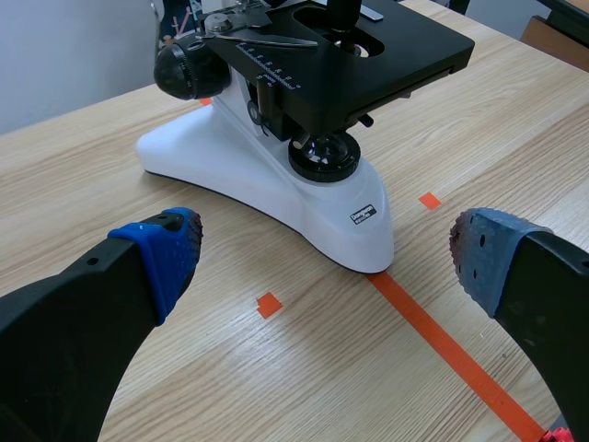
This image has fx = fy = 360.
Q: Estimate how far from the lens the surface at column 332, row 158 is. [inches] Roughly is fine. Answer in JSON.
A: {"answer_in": 12}
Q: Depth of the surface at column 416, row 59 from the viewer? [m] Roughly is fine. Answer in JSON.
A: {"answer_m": 0.23}
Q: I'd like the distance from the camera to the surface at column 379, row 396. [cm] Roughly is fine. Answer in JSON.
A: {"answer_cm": 28}
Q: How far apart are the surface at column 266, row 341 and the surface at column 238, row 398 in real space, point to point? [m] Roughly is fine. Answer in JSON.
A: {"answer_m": 0.05}
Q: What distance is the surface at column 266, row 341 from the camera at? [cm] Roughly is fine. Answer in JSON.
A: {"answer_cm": 30}
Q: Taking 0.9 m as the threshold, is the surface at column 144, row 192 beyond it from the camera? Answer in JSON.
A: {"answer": false}
